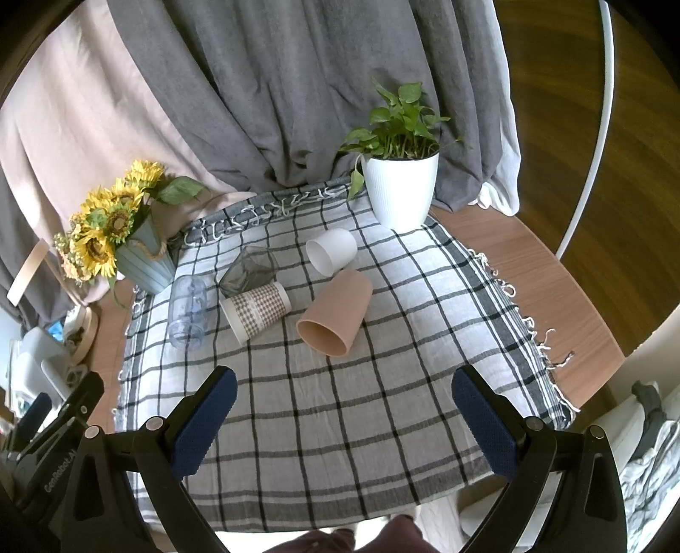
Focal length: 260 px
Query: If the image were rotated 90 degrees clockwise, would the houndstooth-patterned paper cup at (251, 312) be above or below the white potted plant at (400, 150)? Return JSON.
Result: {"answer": "above"}
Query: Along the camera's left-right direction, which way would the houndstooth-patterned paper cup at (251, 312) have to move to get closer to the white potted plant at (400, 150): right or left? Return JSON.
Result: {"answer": "right"}
